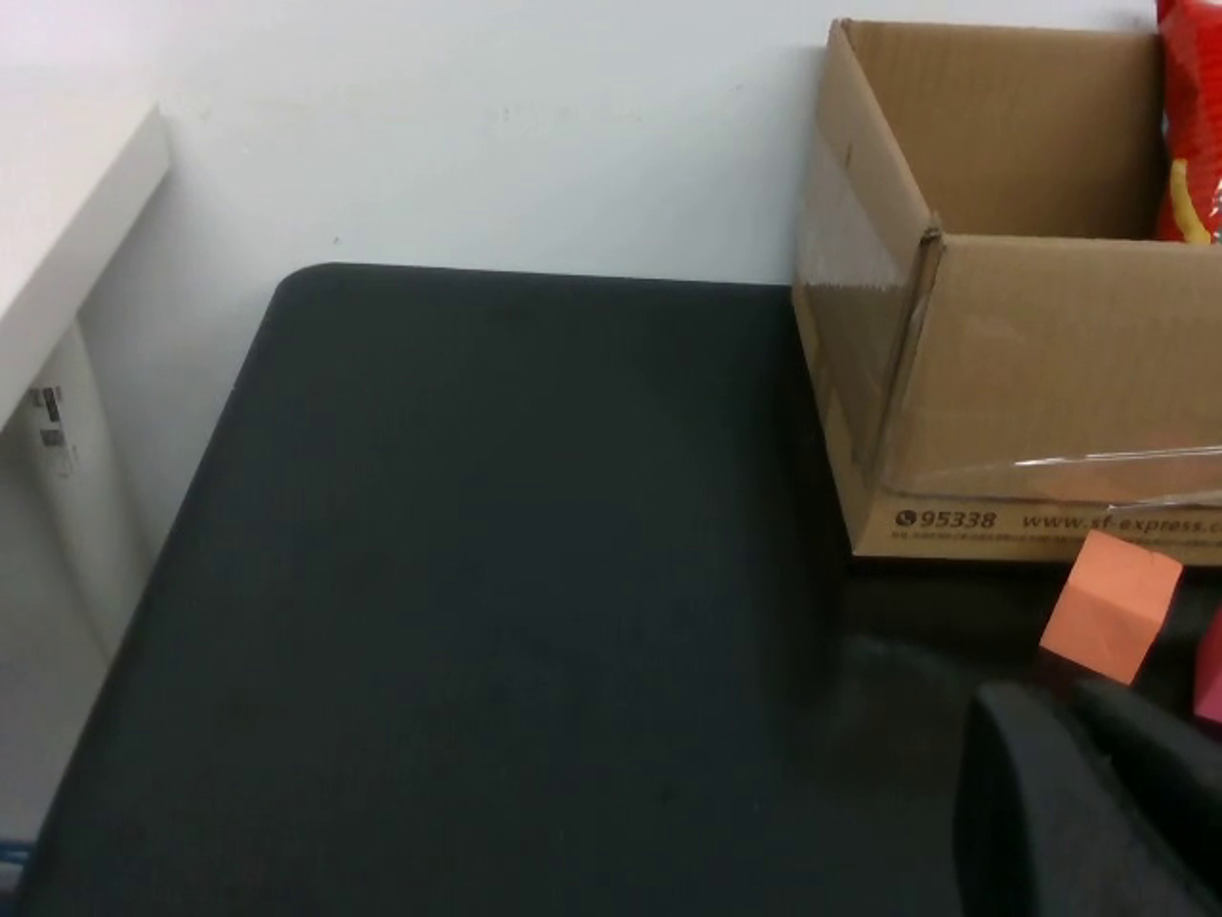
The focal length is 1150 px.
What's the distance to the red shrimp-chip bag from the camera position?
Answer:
51.0 centimetres
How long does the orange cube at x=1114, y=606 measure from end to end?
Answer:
4.9 centimetres
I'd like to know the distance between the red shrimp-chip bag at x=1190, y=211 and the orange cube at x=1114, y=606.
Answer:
20.2 centimetres
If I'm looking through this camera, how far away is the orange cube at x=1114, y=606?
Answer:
41.7 centimetres
